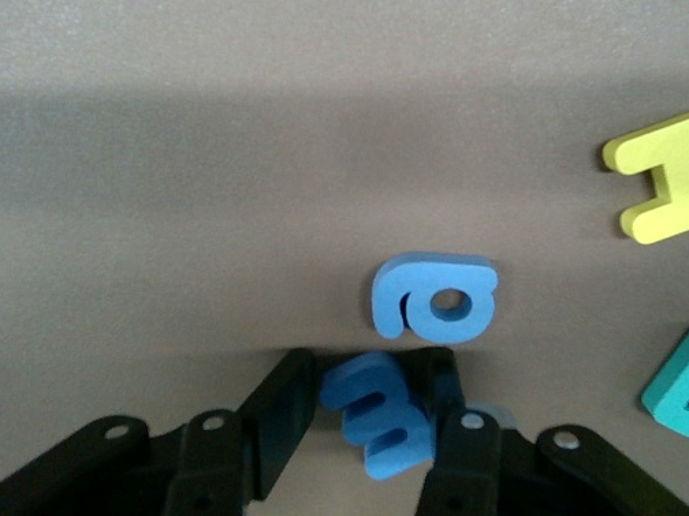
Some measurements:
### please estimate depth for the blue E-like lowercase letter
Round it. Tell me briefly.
About 15 cm.

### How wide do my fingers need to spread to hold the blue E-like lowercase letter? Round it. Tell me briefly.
roughly 2 cm

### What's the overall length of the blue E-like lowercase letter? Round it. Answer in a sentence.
That's around 4 cm.

